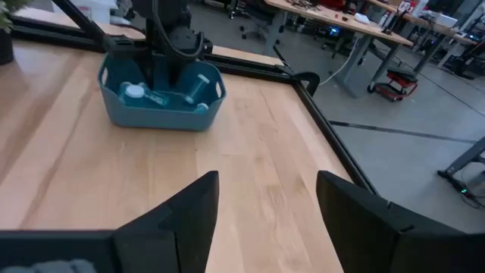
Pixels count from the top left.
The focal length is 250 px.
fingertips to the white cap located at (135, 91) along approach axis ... 30.6 centimeters
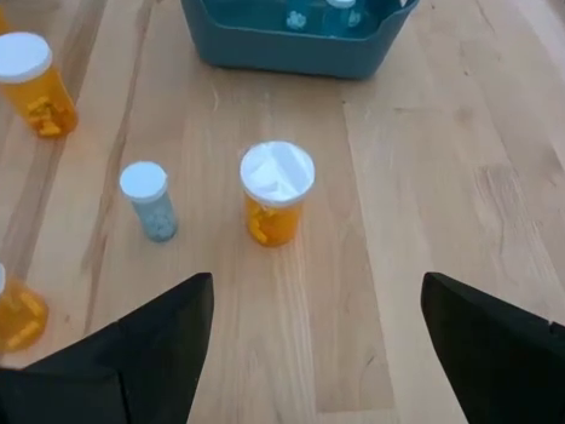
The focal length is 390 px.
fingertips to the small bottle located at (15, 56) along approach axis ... 19.1 centimeters
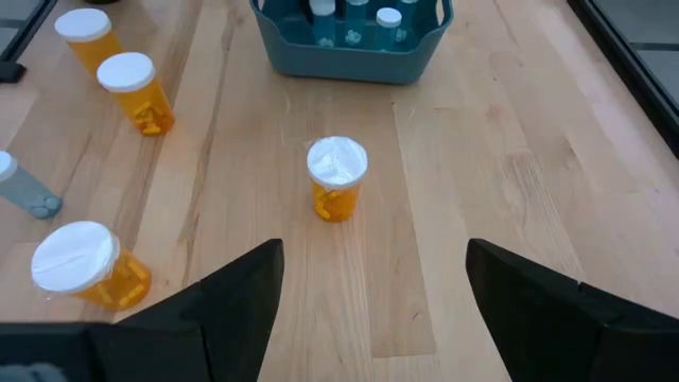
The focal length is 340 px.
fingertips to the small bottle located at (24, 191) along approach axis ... 14.7 centimeters
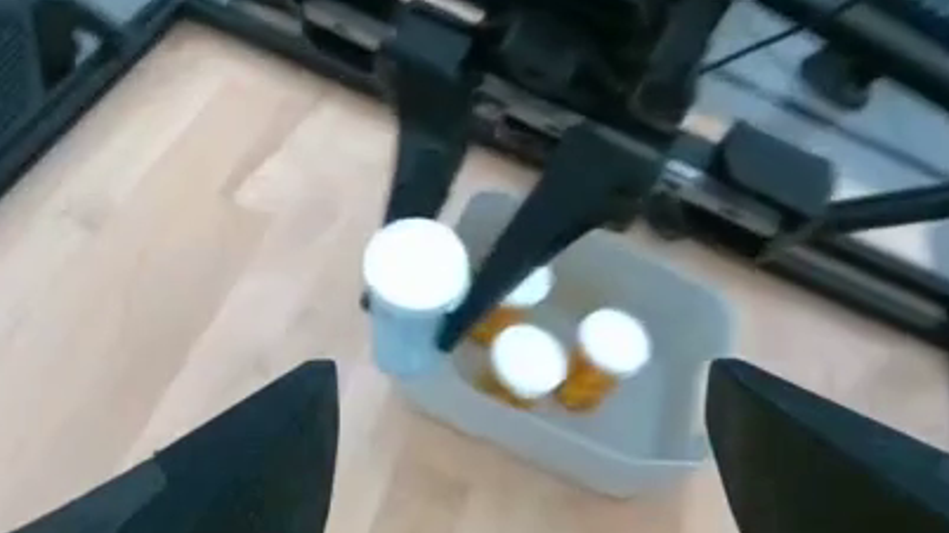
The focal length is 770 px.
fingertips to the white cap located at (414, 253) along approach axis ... 9.0 centimeters
